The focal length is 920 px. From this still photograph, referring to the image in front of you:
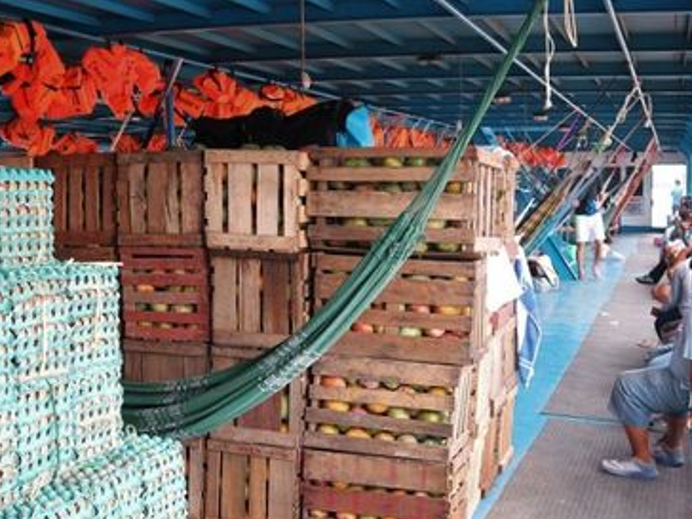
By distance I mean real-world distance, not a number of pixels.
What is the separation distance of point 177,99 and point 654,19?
540 centimetres

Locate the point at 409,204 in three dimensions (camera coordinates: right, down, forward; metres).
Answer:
(0.32, -0.28, 4.80)

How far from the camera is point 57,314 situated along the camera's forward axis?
3404 millimetres

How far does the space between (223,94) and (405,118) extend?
10189 millimetres

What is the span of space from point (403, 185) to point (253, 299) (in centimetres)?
103

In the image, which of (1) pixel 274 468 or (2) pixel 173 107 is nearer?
(1) pixel 274 468

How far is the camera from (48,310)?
3346mm

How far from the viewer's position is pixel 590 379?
30.5ft

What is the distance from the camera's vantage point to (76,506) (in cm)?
327

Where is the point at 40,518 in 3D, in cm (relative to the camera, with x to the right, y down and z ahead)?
(-106, 90, 308)

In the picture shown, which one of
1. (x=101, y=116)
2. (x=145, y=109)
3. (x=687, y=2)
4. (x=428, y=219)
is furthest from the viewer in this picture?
(x=101, y=116)

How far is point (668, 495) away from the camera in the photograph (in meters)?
5.81

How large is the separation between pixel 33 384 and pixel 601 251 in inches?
763

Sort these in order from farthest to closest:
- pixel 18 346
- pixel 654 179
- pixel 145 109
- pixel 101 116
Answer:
pixel 654 179
pixel 101 116
pixel 145 109
pixel 18 346

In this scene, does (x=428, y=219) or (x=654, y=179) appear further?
(x=654, y=179)

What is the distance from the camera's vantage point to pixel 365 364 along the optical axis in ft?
16.3

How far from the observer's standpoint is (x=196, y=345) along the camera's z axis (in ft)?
17.1

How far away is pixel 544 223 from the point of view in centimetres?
1446

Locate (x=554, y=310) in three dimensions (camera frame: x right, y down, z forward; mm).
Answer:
(3135, 792, 14226)

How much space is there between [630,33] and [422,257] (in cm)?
722

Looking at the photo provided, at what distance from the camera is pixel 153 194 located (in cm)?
519

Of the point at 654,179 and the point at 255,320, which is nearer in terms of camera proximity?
the point at 255,320

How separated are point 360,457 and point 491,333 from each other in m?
1.14
